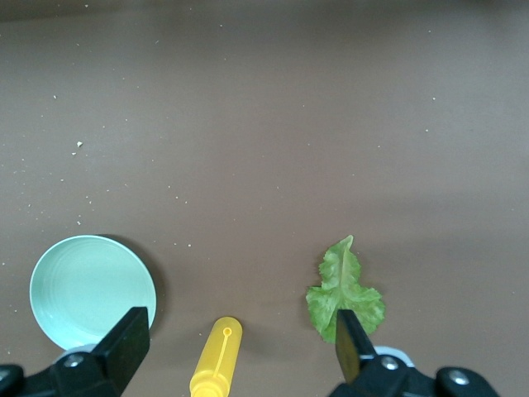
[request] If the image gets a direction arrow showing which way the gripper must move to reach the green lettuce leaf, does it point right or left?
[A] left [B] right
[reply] B
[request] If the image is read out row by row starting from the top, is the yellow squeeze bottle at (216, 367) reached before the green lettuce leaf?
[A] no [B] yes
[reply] A
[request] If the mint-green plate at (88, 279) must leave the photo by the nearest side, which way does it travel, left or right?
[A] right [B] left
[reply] B
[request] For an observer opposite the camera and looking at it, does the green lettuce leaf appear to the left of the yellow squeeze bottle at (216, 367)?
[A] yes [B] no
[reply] A
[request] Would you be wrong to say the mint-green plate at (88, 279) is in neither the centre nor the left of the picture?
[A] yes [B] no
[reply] A
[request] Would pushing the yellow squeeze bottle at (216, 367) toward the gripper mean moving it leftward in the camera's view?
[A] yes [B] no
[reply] B
